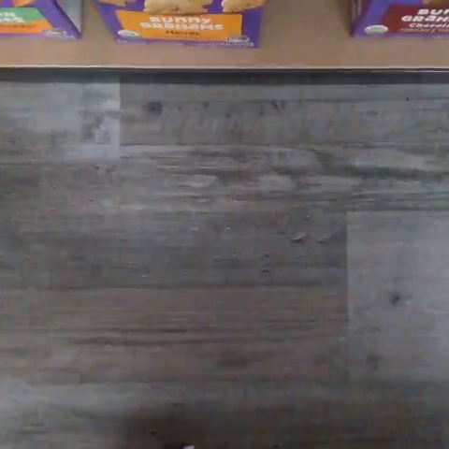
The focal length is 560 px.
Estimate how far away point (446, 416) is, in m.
0.615
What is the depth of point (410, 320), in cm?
61.7
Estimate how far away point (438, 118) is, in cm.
62.1
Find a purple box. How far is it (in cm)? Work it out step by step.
Location: (188, 22)
Edge pixels: (106, 23), (260, 23)
Size in pixels = 260 - 106 = 154 px
Actual size: about 13.5 cm
Distance from the camera = focal length * actual size / size in pixels = 560 * 13.5 / 154 = 49.1 cm
